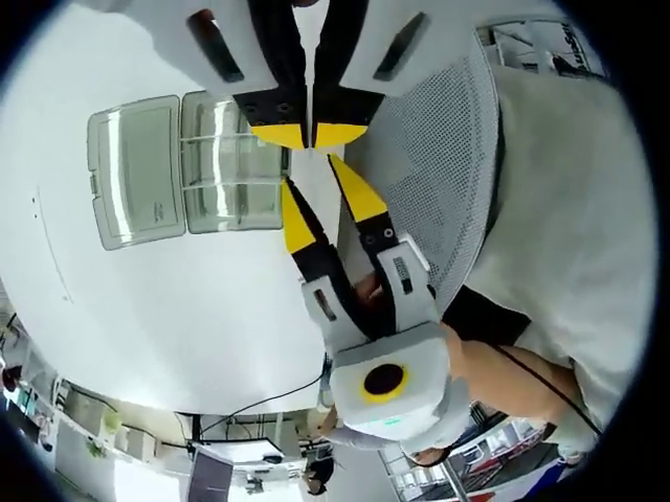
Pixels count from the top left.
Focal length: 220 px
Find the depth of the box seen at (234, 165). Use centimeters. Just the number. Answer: 25
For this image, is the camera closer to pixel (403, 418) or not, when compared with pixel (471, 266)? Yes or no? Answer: yes
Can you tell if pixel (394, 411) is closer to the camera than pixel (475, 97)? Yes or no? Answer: yes
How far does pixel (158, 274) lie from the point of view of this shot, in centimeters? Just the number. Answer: 28
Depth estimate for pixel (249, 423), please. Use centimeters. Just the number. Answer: 169
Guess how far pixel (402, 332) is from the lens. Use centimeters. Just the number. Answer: 13
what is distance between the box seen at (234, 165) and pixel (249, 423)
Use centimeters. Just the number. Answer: 250
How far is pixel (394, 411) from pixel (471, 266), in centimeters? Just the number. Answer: 21
